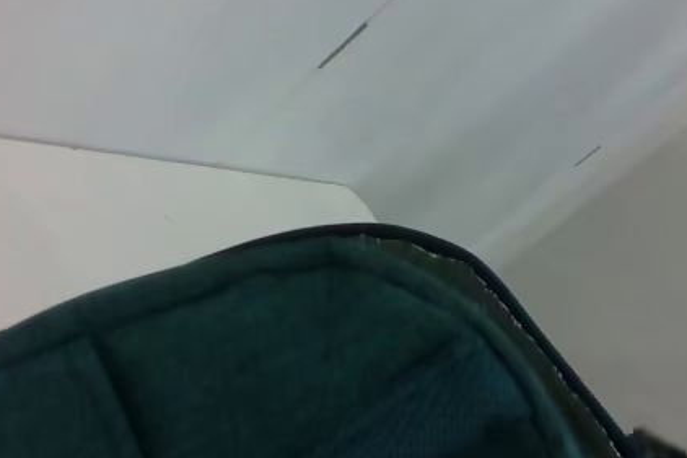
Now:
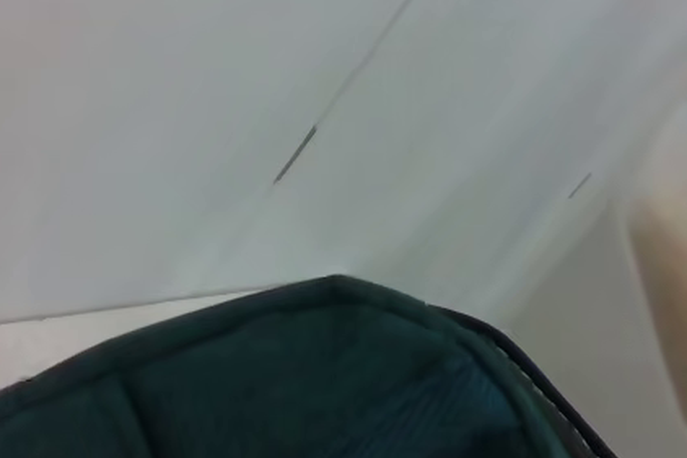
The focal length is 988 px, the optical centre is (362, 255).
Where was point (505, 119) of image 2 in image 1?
[539, 65]
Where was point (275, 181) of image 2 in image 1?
[317, 68]
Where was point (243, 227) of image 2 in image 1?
[276, 107]
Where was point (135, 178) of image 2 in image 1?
[192, 27]
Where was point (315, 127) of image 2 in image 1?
[366, 22]
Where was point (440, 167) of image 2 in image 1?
[468, 97]
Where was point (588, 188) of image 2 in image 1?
[596, 159]
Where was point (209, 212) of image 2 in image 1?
[249, 83]
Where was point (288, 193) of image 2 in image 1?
[325, 84]
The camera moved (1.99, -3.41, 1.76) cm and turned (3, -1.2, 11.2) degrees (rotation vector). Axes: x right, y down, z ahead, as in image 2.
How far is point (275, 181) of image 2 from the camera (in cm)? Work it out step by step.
Match in image 1: (317, 68)
Lens distortion: small
With the camera's turn undone = (317, 68) rotated by (-3, 1.2, -11.2) degrees = (308, 131)
Parallax in y = 131 - 181 = -50 px
Pixels from centre = 131 - 255 = -124 px
Depth = (focal length * move down - pixels from centre * move ahead) / parallax = (988 * (-3.41) - (-124) * 1.76) / (-50) = (-3369.08 - (-218.24)) / (-50) = -3150.84 / (-50) = 63.0 cm
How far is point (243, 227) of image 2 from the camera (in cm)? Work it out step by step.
Match in image 1: (276, 107)
Lens distortion: small
With the camera's turn undone = (276, 107) rotated by (-3, 1.2, -11.2) degrees = (275, 177)
Parallax in y = 177 - 227 = -50 px
Pixels from centre = 177 - 255 = -78 px
Depth = (focal length * move down - pixels from centre * move ahead) / parallax = (988 * (-3.41) - (-78) * 1.76) / (-50) = (-3369.08 - (-137.28)) / (-50) = -3231.8 / (-50) = 64.6 cm
